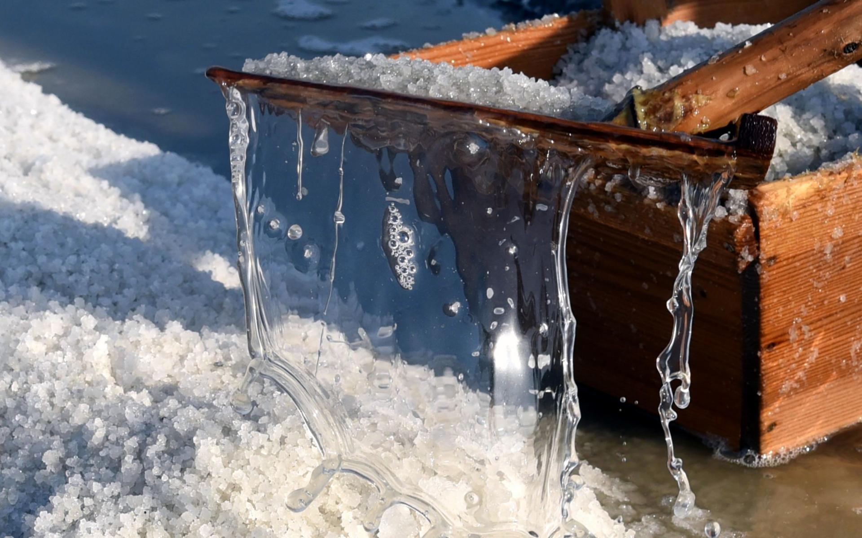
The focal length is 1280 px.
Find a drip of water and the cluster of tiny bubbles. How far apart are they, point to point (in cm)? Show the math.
Drip of water: pixel (682, 314), depth ≈ 104.7 cm
Cluster of tiny bubbles: pixel (400, 247), depth ≈ 100.2 cm
Difference in the image plane ≈ 23.6 cm
Depth difference = 104.7 - 100.2 = 4.5 cm
Straight-line distance = √(difference in the image plane² + depth difference²) = √(23.6² + 4.5²) = 24.0 cm
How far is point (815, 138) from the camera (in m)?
1.336
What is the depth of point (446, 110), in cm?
92.3
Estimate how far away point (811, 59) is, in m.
1.188
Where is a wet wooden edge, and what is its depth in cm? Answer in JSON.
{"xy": [542, 128], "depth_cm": 90.7}
